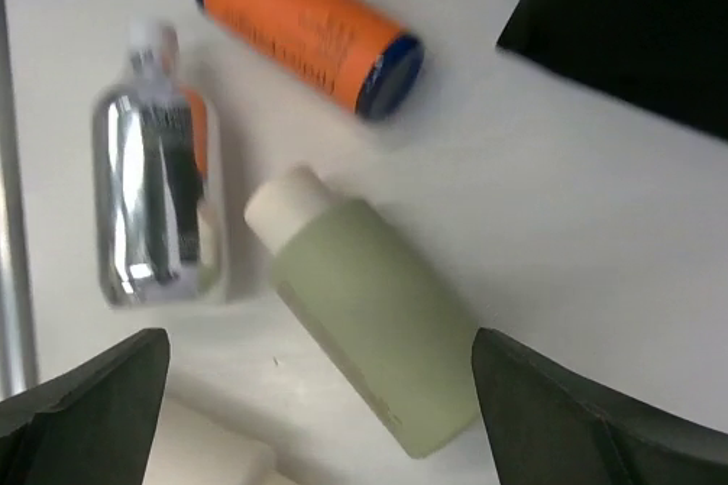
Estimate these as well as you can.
**Question:** Can you tell me the distance from the gripper's fingers to the sage-green bottle at (375, 323) (inches)?
**Answer:** 4.8

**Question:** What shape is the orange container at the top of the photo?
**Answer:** It is shaped like a cylinder.

**Question:** Which way is the spot at (659, 18) from the gripper, left or right?
**Answer:** right

**Question:** Would you say the silver bottle at (157, 199) is left or right of the gripper?
**Answer:** left

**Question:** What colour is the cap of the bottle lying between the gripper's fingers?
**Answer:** The cap is off-white.

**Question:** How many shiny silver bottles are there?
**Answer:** Just one.

